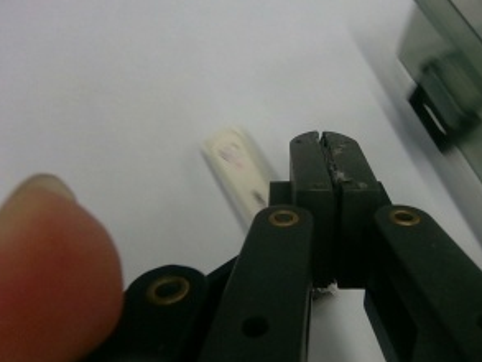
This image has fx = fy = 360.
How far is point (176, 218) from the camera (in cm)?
12.6
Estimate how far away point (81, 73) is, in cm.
14.9
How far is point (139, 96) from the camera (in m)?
0.145
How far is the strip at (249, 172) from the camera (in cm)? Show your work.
True size ≈ 1.9 cm
Edges: (220, 188), (266, 163)
Apparent size = √((266 − 220)² + (188 − 163)²) = 52 px
Distance from the camera = focal length × true size ÷ apparent size = 360 × 1.9 ÷ 52 = 13.2 cm
